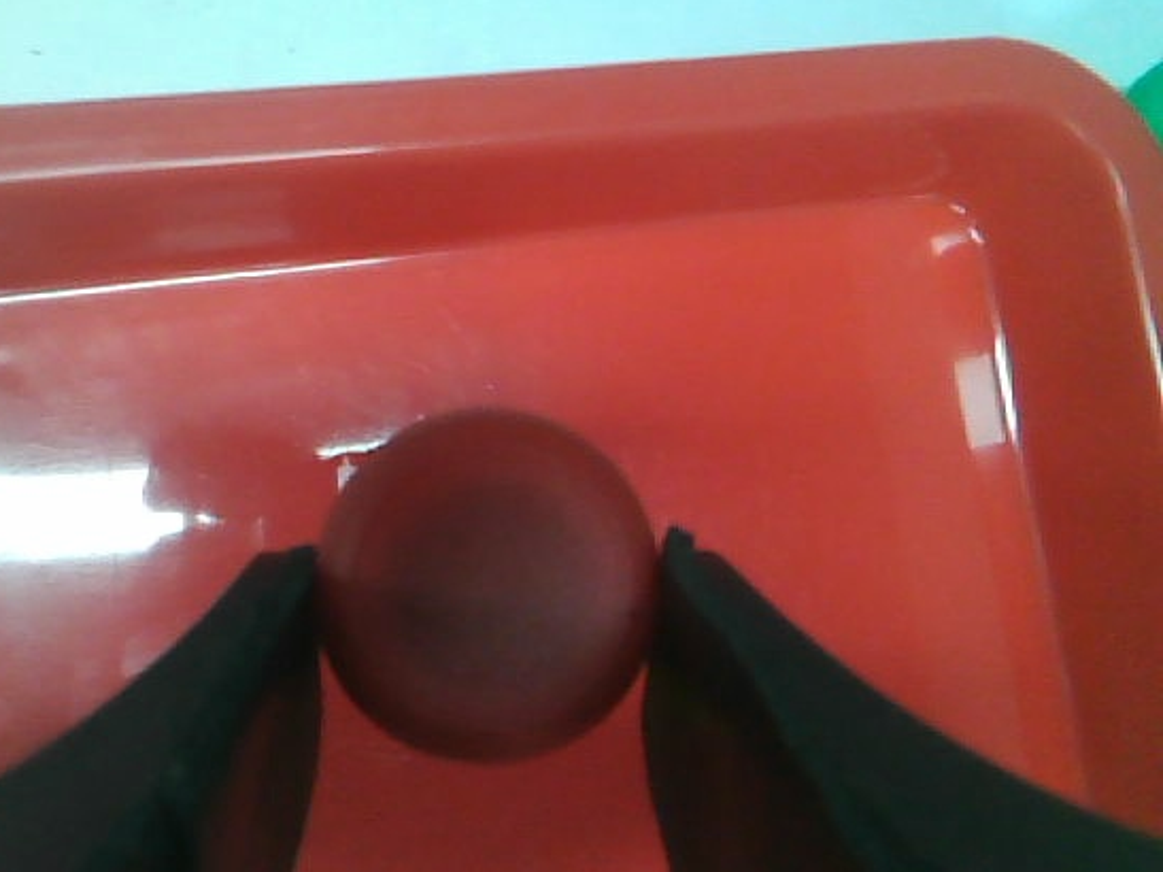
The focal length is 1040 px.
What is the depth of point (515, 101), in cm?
18.5
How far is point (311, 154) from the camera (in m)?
0.18
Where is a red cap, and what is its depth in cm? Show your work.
Location: (487, 590)
Edges: (486, 409), (486, 762)
Apparent span = 762 - 409 = 353 px
Real span ≈ 3.9 cm
Depth = focal length · real span / apparent span = 1040 · 3.9 / 353 = 11.5 cm
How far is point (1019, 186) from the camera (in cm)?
22.2
